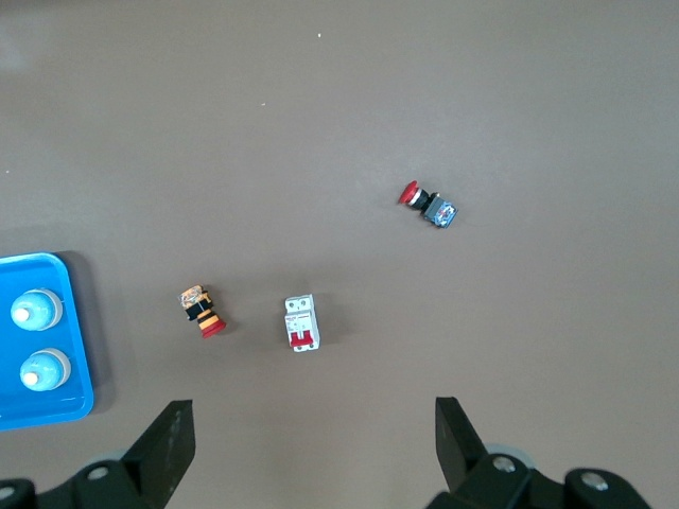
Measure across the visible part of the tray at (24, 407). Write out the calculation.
Real span ≈ 26.5 cm
Opposite edges: (47, 252), (47, 423)
Apparent span = 423 - 252 = 171 px
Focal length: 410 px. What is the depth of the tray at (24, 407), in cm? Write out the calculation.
Depth = focal length * real span / apparent span = 410 * 26.5 / 171 = 63.5 cm
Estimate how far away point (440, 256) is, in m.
0.62
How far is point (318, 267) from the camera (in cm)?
62.7
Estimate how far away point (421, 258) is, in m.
0.62
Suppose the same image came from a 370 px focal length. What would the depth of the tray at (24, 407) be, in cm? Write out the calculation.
Depth = focal length * real span / apparent span = 370 * 26.5 / 171 = 57.3 cm
